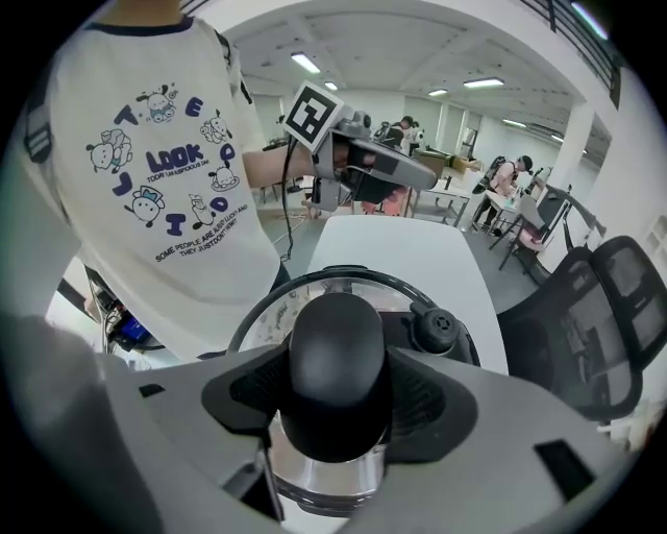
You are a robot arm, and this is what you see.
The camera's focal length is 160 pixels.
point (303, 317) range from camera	10.3 cm.
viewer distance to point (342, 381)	8.2 cm.
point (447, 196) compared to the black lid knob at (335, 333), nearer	The black lid knob at (335, 333).
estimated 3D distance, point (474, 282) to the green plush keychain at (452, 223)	Not in frame.
